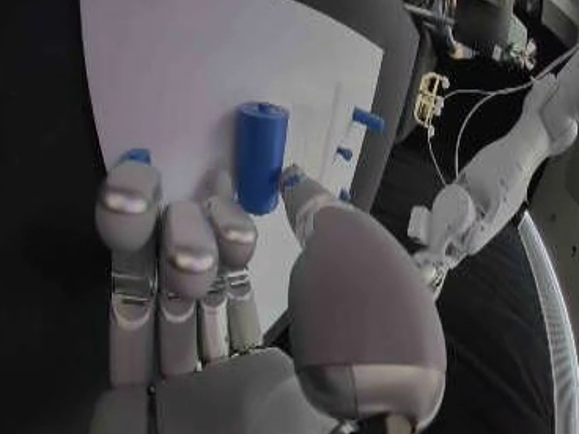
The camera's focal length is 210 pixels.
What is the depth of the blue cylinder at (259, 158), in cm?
13.2
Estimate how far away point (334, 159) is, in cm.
26.9
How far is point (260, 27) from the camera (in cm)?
11.2
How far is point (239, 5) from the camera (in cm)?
9.6
